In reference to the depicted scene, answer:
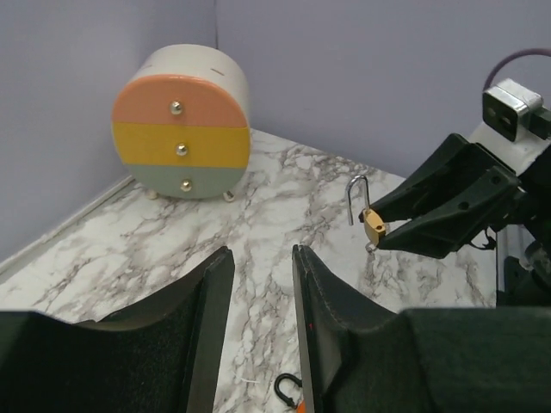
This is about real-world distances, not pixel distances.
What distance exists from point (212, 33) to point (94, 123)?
0.388 metres

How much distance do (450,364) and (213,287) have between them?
0.292 feet

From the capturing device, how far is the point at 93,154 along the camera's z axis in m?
0.627

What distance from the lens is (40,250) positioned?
21.97 inches

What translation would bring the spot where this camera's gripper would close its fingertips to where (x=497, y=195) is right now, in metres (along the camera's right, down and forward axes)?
(0.192, -0.031, 0.134)

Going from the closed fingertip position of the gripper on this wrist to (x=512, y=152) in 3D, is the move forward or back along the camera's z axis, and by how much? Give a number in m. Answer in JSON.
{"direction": "forward", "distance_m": 0.147}

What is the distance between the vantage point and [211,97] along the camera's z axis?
52.4 cm

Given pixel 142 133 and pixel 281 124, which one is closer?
pixel 142 133

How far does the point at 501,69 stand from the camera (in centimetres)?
63.1

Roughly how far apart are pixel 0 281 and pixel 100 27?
431 mm

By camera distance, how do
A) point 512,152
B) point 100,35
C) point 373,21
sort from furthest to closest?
1. point 373,21
2. point 100,35
3. point 512,152

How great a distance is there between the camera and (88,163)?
2.047 feet

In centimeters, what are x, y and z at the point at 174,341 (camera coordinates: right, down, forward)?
(-2.2, 2.7, 7.0)

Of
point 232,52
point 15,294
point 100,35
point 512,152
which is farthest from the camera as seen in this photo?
point 232,52

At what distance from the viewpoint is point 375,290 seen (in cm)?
55.5

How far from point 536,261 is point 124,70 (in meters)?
0.747

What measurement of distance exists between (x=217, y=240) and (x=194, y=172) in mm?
130

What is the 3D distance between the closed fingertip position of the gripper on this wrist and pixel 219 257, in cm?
2.7

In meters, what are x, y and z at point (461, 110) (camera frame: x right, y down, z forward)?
(0.384, -0.211, 0.702)

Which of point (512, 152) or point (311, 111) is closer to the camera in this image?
point (512, 152)

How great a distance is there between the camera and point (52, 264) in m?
0.539

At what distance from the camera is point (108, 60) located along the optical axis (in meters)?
0.583

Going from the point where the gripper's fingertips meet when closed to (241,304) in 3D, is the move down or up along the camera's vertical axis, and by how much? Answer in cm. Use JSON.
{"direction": "down", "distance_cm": 12.3}

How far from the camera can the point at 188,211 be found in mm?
653

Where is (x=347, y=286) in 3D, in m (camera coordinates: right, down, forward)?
(0.019, 0.021, 0.096)

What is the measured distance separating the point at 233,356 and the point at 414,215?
0.297 metres

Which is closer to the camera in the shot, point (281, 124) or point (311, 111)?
point (311, 111)
